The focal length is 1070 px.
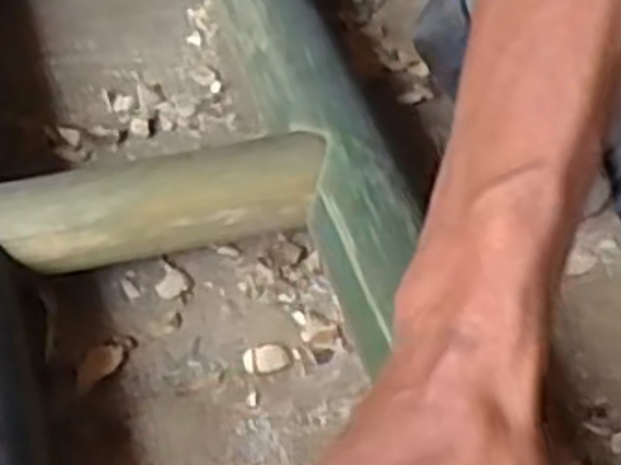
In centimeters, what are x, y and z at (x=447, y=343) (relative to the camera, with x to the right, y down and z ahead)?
(3.9, 3.2, 31.1)

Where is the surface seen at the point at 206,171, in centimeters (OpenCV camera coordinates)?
(-5.4, -3.2, 55.0)

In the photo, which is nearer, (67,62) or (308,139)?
(308,139)

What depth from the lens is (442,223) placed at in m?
0.329

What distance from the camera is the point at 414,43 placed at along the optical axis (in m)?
0.729

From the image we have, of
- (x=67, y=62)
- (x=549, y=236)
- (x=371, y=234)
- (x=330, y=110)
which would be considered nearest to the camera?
(x=549, y=236)

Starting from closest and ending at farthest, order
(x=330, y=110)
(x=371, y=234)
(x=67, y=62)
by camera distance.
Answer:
(x=371, y=234) < (x=330, y=110) < (x=67, y=62)

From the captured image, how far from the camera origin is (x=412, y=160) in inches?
26.91

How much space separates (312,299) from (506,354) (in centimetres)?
28.9

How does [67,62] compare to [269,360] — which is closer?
[269,360]

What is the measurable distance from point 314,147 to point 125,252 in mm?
115

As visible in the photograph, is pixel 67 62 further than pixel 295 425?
Yes

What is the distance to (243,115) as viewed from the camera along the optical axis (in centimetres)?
67.6

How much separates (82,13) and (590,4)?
0.484 meters

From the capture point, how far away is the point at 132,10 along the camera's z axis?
28.75 inches

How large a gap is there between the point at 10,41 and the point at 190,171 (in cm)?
20.3

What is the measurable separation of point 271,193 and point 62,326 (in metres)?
0.130

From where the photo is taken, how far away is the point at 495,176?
31.5 centimetres

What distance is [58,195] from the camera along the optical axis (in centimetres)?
53.2

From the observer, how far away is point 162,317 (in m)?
0.571

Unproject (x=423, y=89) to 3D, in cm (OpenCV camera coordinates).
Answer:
(7.3, -9.2, 69.5)

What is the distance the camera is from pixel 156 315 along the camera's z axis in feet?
1.875

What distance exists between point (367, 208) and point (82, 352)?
0.165 m
